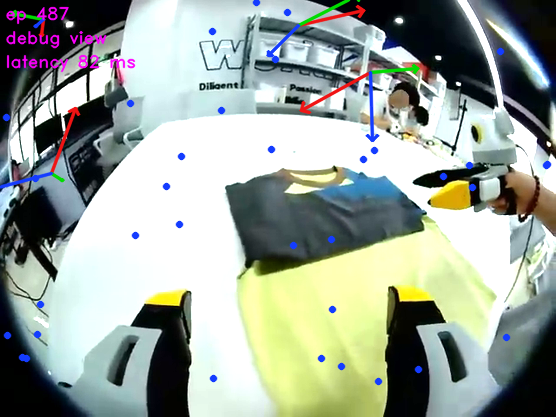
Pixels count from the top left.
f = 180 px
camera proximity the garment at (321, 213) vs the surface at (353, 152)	garment at (321, 213)
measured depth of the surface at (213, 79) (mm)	1862
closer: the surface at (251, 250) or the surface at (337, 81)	surface at (251, 250)
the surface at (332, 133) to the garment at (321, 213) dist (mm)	547
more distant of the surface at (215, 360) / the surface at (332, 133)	surface at (332, 133)
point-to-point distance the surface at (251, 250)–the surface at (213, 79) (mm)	2567
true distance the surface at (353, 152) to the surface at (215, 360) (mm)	575
